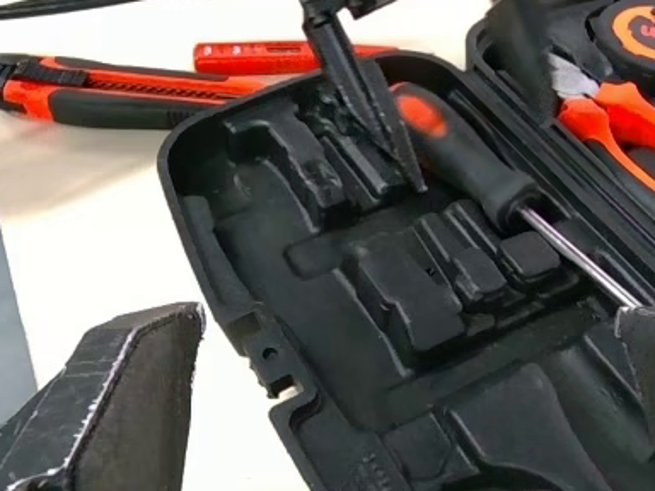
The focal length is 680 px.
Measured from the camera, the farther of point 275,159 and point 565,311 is point 275,159.
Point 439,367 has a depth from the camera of 9.0 in.
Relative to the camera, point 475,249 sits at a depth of 9.5 in.
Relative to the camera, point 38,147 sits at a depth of 12.7 in.
